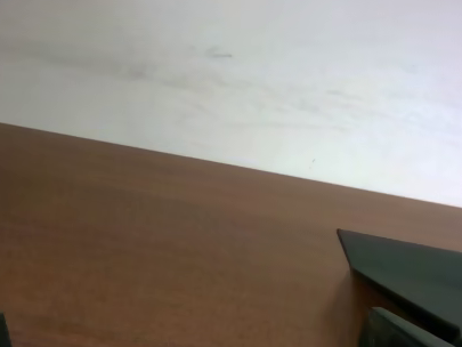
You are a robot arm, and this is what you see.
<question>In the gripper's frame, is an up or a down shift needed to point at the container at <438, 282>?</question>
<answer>down</answer>
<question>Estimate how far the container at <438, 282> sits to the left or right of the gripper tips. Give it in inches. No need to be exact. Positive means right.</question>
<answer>11</answer>
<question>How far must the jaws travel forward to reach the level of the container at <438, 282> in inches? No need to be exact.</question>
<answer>11</answer>
